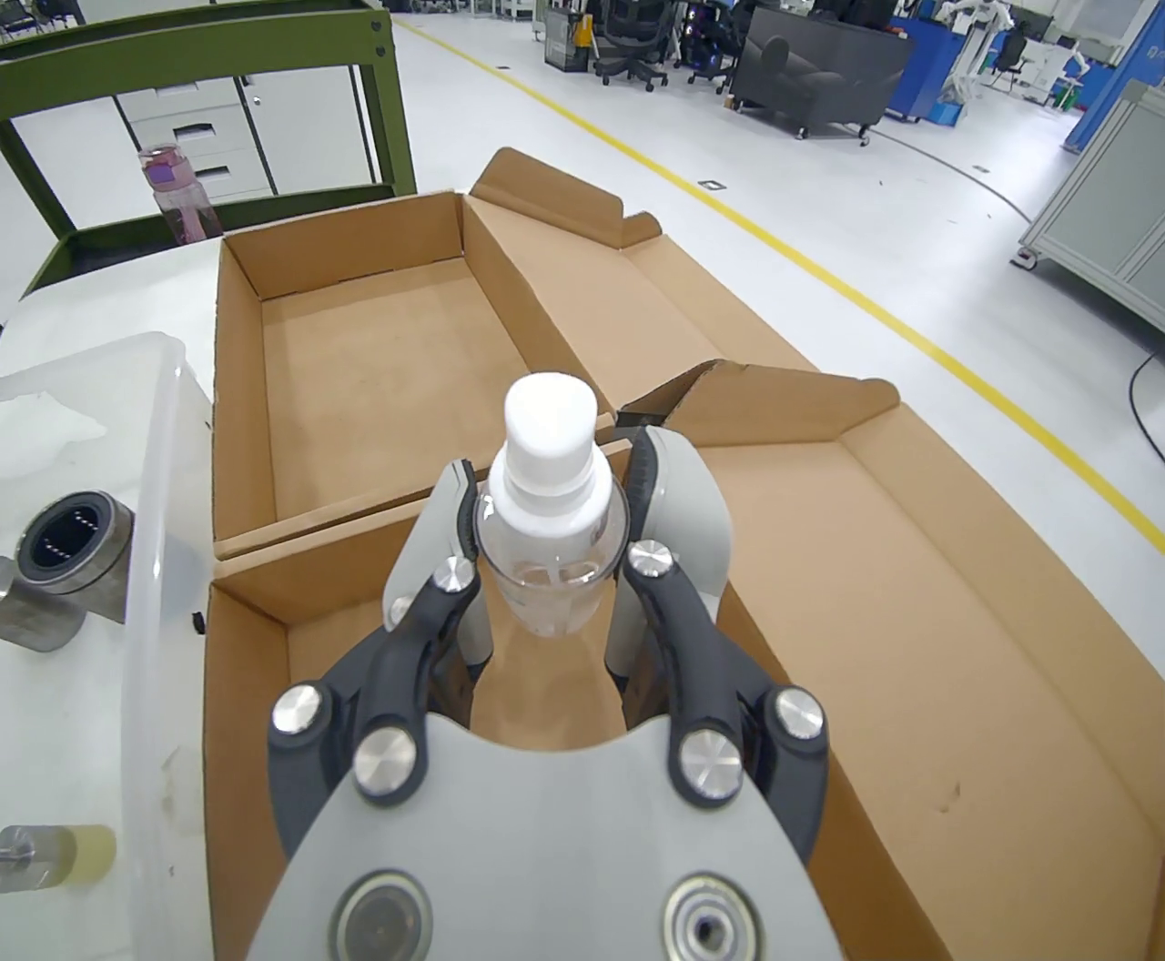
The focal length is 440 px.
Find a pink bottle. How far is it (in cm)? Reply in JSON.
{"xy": [184, 201], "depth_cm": 64.0}
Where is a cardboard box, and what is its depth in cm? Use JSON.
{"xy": [997, 802], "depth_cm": 17.0}
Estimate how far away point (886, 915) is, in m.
0.145
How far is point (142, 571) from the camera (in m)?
0.159
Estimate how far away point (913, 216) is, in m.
2.258
